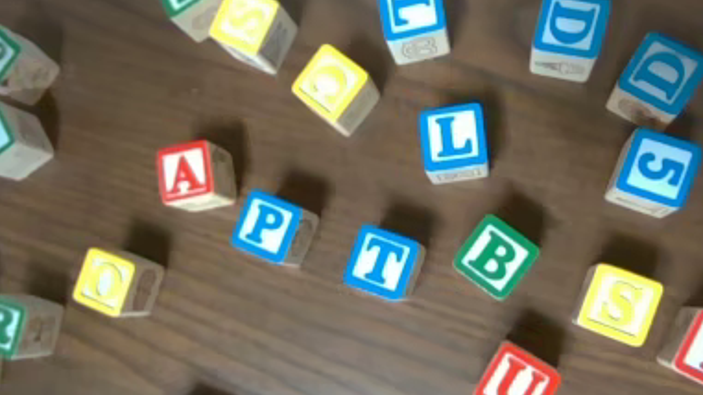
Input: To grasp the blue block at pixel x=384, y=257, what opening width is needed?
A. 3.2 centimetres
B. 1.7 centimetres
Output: A
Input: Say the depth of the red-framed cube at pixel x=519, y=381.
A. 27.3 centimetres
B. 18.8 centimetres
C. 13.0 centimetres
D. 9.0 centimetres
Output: A
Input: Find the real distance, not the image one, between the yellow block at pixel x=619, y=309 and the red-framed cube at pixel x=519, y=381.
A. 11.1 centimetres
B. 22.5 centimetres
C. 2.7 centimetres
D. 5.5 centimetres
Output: D
